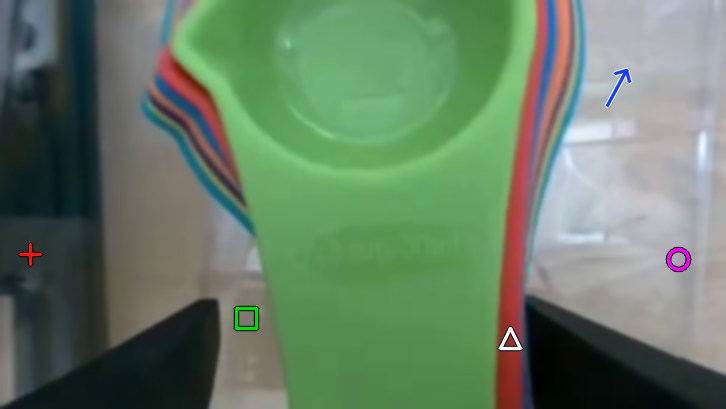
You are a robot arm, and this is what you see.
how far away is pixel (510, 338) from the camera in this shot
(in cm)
8.4

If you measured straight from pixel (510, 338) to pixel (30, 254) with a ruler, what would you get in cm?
13.0

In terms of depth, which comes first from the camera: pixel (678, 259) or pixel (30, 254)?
pixel (30, 254)

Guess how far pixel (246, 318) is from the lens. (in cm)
16.2

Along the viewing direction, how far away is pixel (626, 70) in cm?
16.8

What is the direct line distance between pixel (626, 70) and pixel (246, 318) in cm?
14.5

